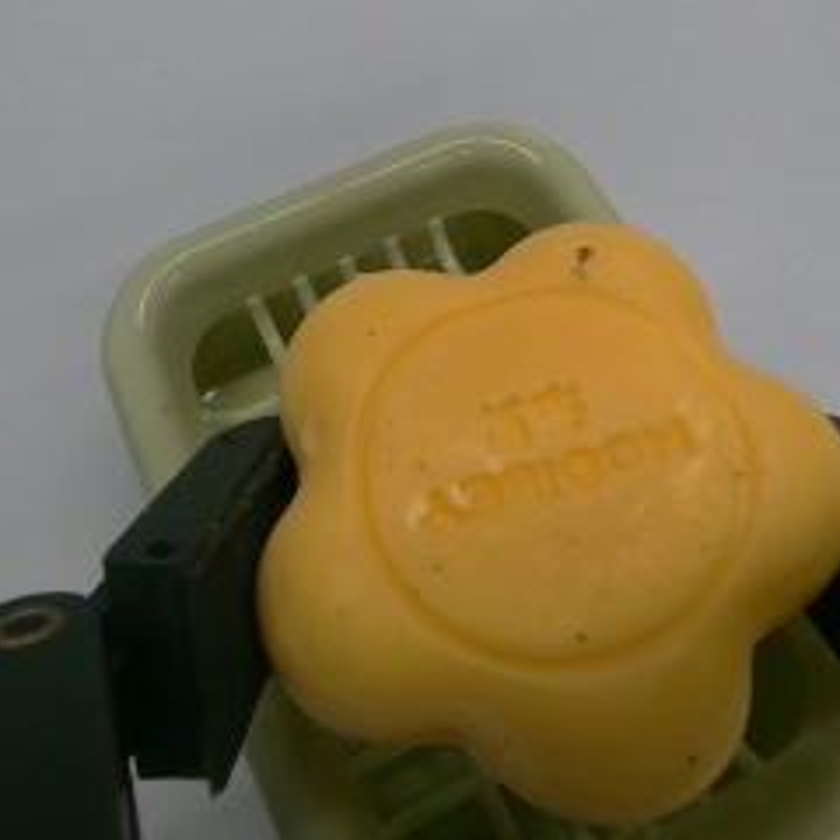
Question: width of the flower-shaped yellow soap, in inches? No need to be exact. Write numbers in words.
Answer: Two inches

